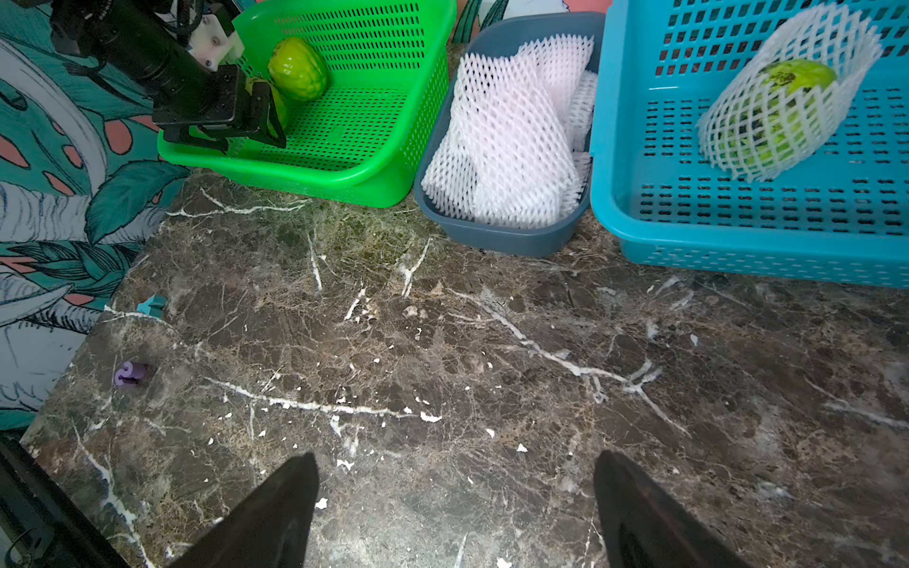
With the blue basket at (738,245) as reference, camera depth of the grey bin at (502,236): farther.
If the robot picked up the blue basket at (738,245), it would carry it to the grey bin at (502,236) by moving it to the left in the frame.
